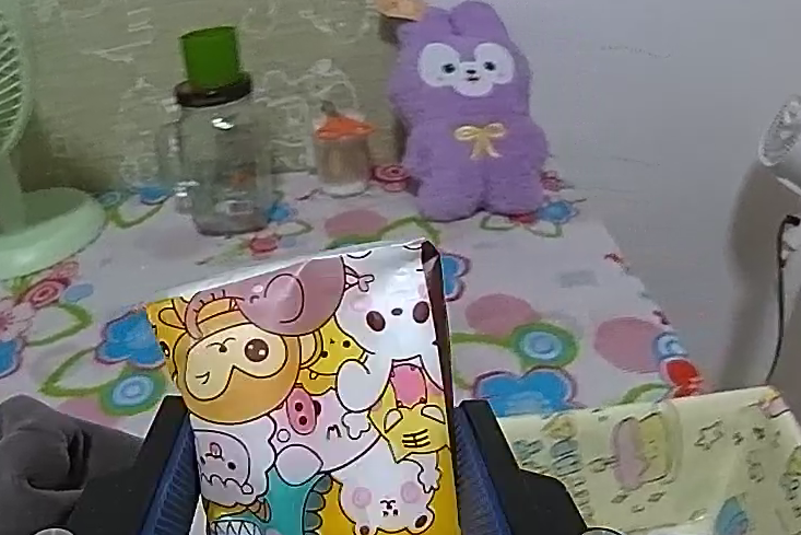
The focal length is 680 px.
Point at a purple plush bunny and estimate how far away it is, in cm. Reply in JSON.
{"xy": [473, 108], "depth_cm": 59.2}
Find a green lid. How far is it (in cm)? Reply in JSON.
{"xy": [210, 59], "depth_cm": 56.4}
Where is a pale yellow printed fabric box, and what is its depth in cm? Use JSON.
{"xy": [755, 504], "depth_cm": 23.5}
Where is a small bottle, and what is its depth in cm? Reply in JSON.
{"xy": [340, 153], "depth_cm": 65.5}
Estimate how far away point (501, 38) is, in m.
0.626
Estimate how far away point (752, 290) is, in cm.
83.4
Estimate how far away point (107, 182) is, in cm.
75.9
